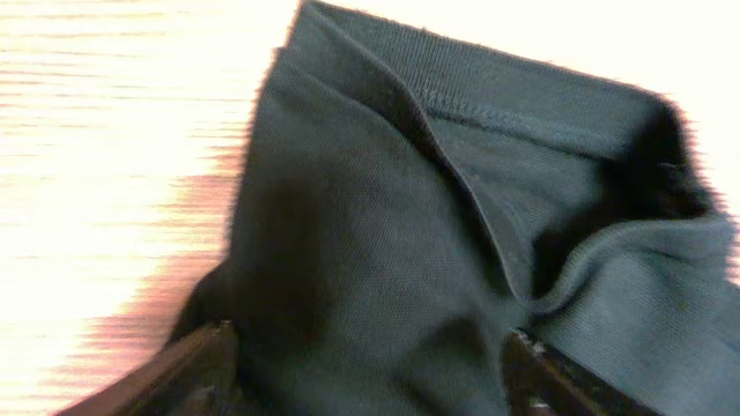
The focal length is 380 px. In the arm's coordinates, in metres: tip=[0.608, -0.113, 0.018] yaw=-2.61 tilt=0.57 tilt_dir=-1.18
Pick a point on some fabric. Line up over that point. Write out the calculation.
Fabric: pixel (474, 201)
Where the gripper would land: (363, 327)
Error right in the picture ≈ 0.034 m
Error up in the picture ≈ 0.039 m
Picture right, in the arm's axes = (cos(yaw), sin(yaw)) = (cos(-2.61), sin(-2.61)) = (-0.862, -0.507)
Picture up, in the arm's axes = (-sin(yaw), cos(yaw)) = (0.507, -0.862)
Move = error right × picture right + error up × picture up = 0.034 × (-0.862, -0.507) + 0.039 × (0.507, -0.862) = (-0.010, -0.051) m
Target = tip + move = (0.608, -0.113) + (-0.010, -0.051) = (0.598, -0.164) m
Distance to move = √((-0.010)² + (-0.051)²) = 0.052 m
Lined up to begin with (within 0.02 m)? 0.052 ≥ 0.02, so no
